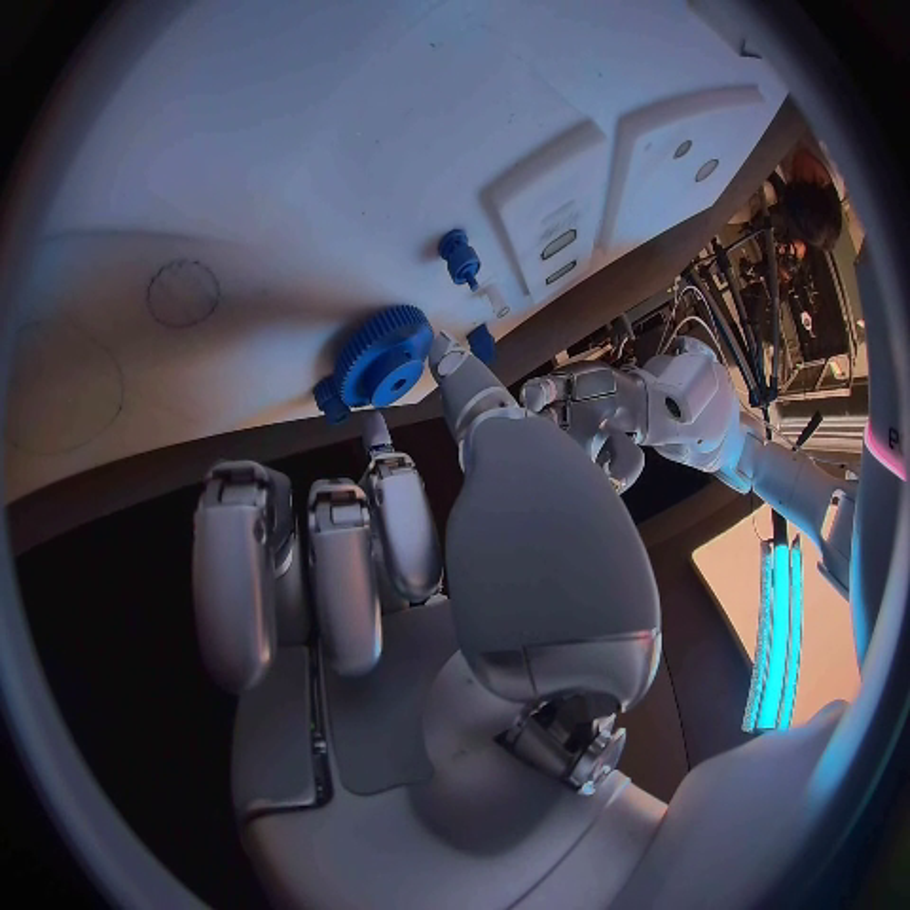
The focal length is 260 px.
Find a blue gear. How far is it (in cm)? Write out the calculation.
Pixel: (383, 359)
Opposite edges: (342, 400), (425, 317)
Apparent size = sqrt((425 - 342)**2 + (400 - 317)**2) = 117 px
Physical size ~ 5.7 cm
Distance from the camera = focal length * physical size / apparent size = 260 * 5.7 / 117 = 12.7 cm
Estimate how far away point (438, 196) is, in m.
0.07
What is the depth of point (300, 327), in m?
0.09
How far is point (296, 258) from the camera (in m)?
0.06
